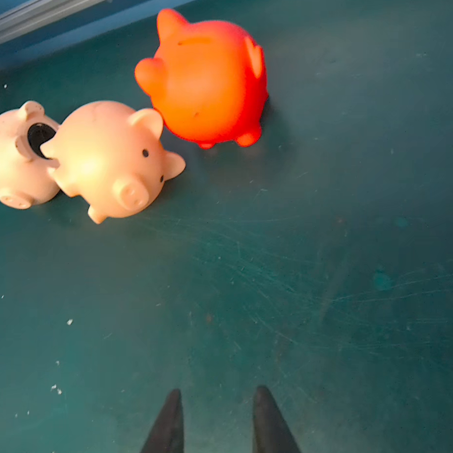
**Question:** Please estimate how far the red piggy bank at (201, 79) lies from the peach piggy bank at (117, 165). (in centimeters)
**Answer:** 10.6 cm

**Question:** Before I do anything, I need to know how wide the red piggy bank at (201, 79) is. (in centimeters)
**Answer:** 12.7 cm

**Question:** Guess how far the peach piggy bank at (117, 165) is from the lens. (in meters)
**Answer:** 0.309 m

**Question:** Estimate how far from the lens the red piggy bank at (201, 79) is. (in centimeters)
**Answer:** 29.6 cm

